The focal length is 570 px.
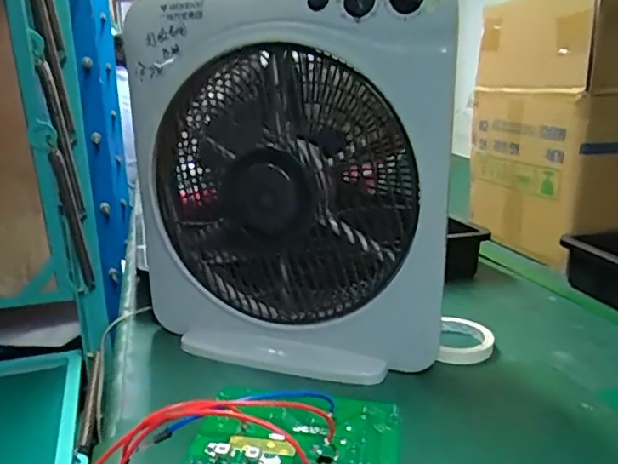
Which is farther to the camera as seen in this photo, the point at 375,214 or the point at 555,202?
the point at 555,202

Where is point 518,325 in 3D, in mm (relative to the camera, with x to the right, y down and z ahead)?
(272, 122, 753)

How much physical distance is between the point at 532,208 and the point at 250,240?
58.2 cm

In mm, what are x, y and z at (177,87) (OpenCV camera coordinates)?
(-147, -161, 629)

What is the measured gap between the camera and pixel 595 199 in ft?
3.088

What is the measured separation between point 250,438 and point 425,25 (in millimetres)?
388

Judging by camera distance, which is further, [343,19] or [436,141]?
[436,141]

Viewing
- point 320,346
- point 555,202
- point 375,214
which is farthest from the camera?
point 555,202

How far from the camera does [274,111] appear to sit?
0.591 metres

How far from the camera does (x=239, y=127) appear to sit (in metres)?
0.612

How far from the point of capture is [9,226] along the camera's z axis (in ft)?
2.536

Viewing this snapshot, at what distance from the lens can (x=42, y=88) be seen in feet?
2.392

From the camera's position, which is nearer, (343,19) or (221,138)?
(343,19)

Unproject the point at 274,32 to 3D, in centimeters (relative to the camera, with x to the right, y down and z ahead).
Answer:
(-3.4, -19.9, 57.0)

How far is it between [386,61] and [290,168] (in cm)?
14.0

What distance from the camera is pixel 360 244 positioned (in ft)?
2.011

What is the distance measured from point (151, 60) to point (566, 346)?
0.595 m

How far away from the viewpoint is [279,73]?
0.584 meters

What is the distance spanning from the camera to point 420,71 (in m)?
0.556

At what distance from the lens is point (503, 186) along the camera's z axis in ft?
3.427

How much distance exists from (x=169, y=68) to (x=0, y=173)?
1.004ft

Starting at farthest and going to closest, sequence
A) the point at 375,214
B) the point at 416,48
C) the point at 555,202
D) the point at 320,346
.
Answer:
the point at 555,202 > the point at 320,346 > the point at 375,214 > the point at 416,48

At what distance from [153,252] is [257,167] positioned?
19.3 cm
